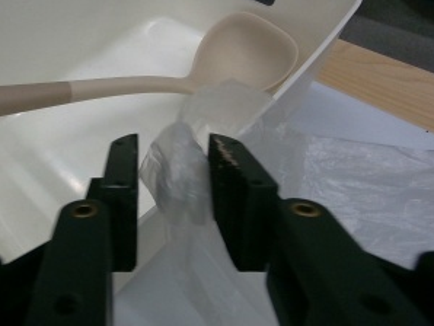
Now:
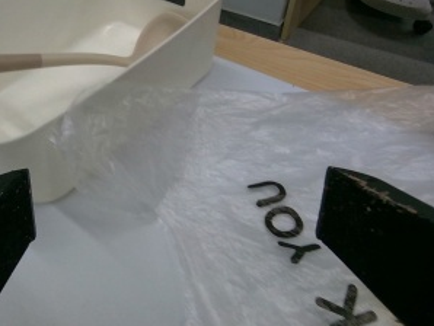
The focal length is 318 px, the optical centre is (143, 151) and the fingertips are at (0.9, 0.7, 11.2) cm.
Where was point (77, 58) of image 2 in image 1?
[123, 87]
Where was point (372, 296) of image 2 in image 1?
out of view
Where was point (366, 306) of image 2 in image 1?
out of view
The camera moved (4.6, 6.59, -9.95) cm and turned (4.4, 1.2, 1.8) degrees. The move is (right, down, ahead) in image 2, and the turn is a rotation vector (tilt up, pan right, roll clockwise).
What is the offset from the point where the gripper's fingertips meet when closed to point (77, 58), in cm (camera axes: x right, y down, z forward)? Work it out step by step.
Same point in image 1: (123, 87)
Lens distortion: small
Without the rotation = (123, 87) rotated by (-4.4, -1.2, -1.8) degrees = (115, 113)
Parallax in y = 113 - 58 = 55 px
Pixels from centre = 113 - 151 = -38 px
Depth = (focal length × move down - pixels from centre × move ahead) / parallax = (318 × 6.59 - (-38) × (-9.95)) / 55 = (2095.62 - 378.1) / 55 = 1717.52 / 55 = 31.2 cm
Right of the camera = (x - centre x) × depth / focal length = (77 - 143) × 31.2 / 318 = -6.5 cm
Down from the camera = (y - centre y) × depth / focal length = (58 - 151) × 31.2 / 318 = -9.1 cm
From the fingertips = (right, down, depth) - fingertips = (-6.5, -9.1, 31.2) - (0.9, 0.7, 11.2) = (-7.4, -9.8, 20.0) cm
Is that point where the fingertips would close? no
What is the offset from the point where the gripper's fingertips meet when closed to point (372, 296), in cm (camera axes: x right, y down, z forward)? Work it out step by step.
Same point in image 1: out of view, so can't triangulate
Estimated depth ≈ 19.9 cm
Right of the camera ≈ 14.5 cm
Down from the camera ≈ 9.2 cm
From the fingertips = (right, down, depth) - fingertips = (14.5, 9.2, 19.9) - (0.9, 0.7, 11.2) = (13.6, 8.5, 8.7) cm
Is that point where the fingertips would close? no
